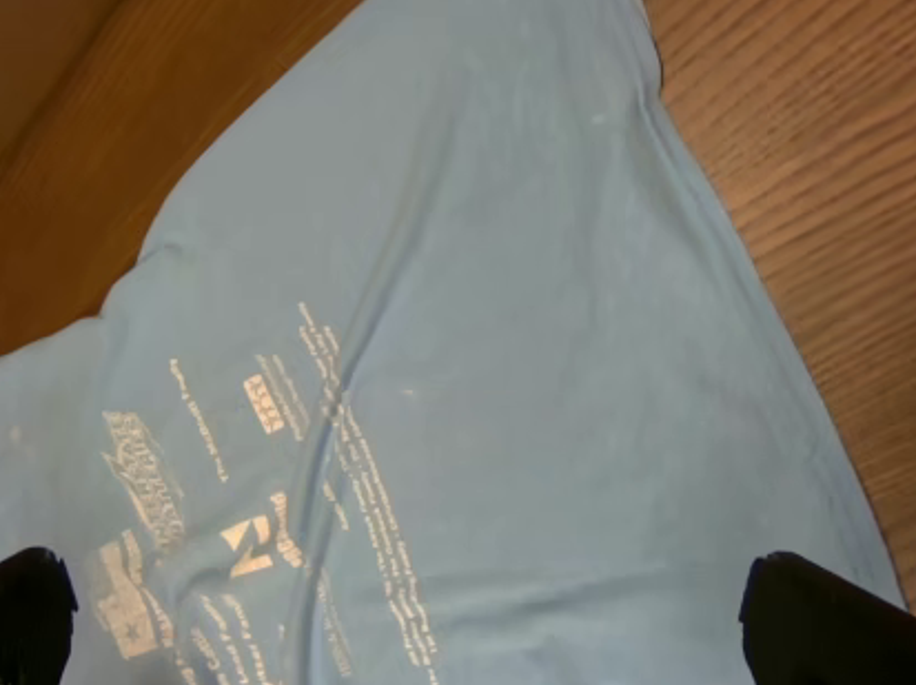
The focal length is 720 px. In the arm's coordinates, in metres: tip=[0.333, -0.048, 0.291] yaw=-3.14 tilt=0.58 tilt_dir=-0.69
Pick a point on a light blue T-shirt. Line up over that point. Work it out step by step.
Light blue T-shirt: pixel (409, 459)
Going straight down, the gripper lands at: (679, 360)
Gap right in the picture ≈ -0.154 m
Gap up in the picture ≈ -0.071 m
Picture right, in the arm's axes = (cos(yaw), sin(yaw)) = (cos(-3.14), sin(-3.14)) = (-1.000, -0.002)
Picture up, in the arm's axes = (-sin(yaw), cos(yaw)) = (0.002, -1.000)
Move = gap right × picture right + gap up × picture up = -0.154 × (-1.000, -0.002) + (-0.071) × (0.002, -1.000) = (0.154, 0.071) m
New position = tip + move = (0.333, -0.048) + (0.154, 0.071) = (0.487, 0.023) m
Distance to move = √(0.154² + 0.071²) = 0.170 m
Lined up to begin with (within 0.02 m)? 0.170 ≥ 0.02, so no
